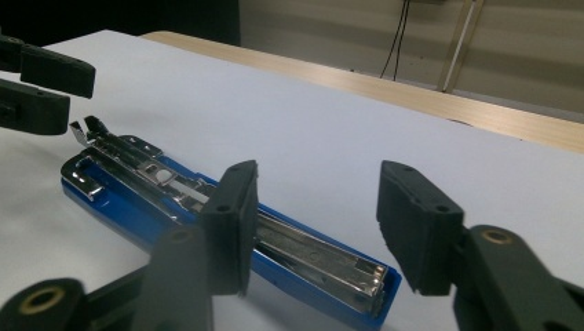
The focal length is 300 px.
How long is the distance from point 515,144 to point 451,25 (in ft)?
3.785

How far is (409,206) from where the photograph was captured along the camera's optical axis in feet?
0.239

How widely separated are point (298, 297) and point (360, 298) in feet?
0.091

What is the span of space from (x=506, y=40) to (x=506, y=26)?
0.160ft

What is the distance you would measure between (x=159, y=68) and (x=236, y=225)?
1.157 ft

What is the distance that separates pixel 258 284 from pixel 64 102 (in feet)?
0.453

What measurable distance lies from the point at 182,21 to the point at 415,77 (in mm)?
979

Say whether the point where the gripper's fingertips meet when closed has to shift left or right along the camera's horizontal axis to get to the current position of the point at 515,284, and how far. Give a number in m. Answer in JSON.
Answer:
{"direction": "right", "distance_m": 0.029}

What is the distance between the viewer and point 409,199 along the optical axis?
0.240 ft

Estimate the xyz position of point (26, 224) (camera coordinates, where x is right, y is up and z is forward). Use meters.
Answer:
(-0.158, -0.035, 0.178)

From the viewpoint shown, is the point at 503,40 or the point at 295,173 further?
the point at 503,40

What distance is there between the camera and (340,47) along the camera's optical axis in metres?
1.391

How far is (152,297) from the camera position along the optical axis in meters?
0.052

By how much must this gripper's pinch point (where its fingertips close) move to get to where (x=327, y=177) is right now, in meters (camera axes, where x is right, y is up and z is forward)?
(0.016, -0.002, 0.094)

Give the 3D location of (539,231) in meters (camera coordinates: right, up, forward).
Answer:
(0.140, -0.037, 0.167)

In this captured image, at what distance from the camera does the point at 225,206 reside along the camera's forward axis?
2.91 inches

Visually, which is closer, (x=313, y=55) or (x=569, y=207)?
(x=569, y=207)

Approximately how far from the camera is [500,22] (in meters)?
1.083

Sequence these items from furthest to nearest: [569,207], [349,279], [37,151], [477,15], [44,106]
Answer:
[477,15]
[37,151]
[569,207]
[44,106]
[349,279]

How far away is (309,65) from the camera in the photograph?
425 mm

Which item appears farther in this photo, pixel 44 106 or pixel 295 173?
pixel 295 173

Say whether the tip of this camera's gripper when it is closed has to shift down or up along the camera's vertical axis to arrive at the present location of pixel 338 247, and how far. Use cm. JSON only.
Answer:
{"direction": "down", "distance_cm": 2.6}

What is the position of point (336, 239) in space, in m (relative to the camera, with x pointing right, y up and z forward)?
(0.025, -0.041, 0.167)

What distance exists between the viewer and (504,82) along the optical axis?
1175mm

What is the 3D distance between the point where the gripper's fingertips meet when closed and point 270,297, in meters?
0.066

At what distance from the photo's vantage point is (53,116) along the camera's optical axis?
15.4cm

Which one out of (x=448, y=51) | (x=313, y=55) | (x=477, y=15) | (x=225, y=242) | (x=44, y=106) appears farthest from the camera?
(x=313, y=55)
